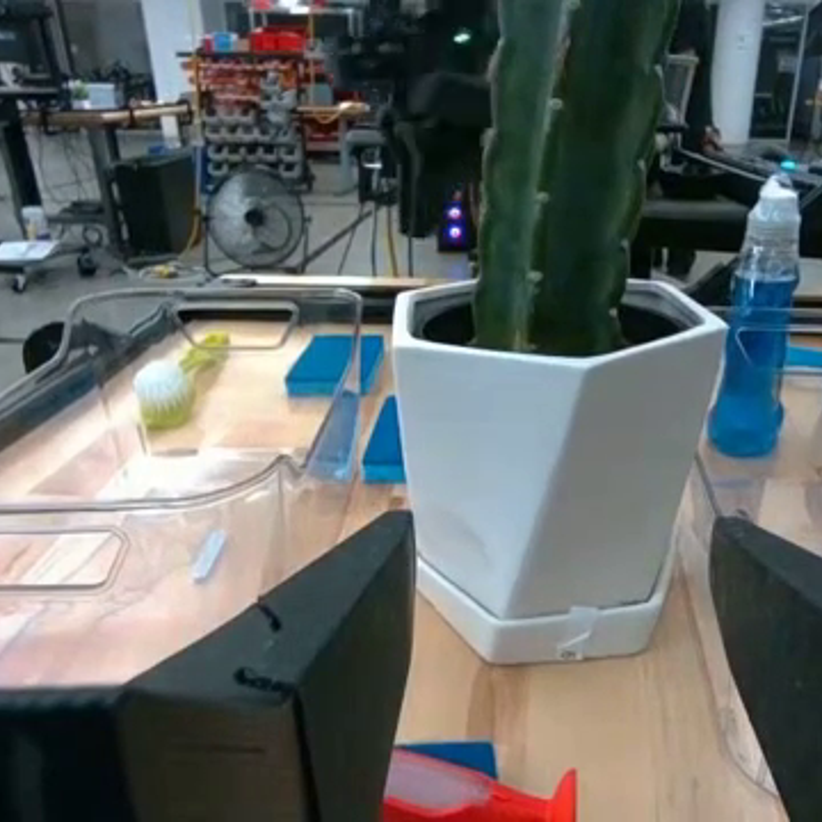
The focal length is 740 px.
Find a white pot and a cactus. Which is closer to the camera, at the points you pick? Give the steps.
White pot: at (551, 441), depth: about 27.3 cm
Cactus: at (576, 71), depth: about 24.3 cm
Depths: 24.3 < 27.3
Answer: cactus
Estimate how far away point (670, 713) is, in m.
0.30
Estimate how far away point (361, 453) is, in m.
0.49
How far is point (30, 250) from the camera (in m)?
3.22
